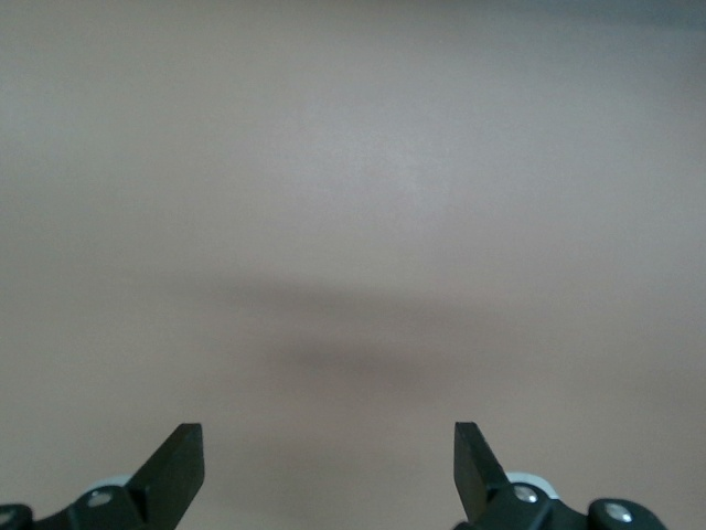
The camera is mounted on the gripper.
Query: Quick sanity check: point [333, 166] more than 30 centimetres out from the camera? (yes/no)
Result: yes
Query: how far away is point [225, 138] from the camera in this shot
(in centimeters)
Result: 51.8 centimetres
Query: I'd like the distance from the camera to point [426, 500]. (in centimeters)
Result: 57.1 centimetres
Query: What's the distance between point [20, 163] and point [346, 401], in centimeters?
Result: 50.7 centimetres
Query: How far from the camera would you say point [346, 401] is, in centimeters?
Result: 55.8 centimetres
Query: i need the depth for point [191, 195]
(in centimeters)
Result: 52.9 centimetres
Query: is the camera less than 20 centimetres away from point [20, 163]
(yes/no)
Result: no
